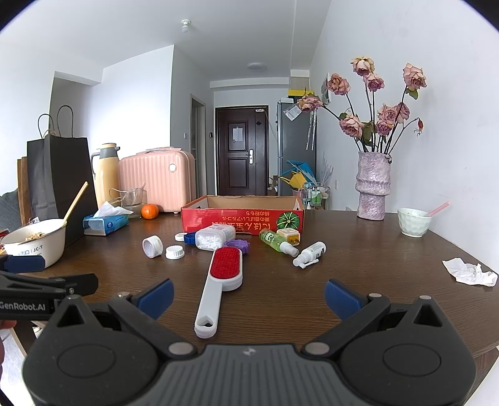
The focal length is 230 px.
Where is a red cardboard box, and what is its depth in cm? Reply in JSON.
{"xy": [252, 215], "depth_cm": 58.7}
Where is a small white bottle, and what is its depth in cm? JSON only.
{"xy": [316, 250], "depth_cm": 44.5}
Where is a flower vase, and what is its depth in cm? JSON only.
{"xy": [373, 176], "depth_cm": 70.2}
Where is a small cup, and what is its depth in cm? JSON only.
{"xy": [151, 245], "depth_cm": 47.5}
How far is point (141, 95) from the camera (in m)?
2.68
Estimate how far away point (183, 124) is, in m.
3.25
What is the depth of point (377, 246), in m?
0.51
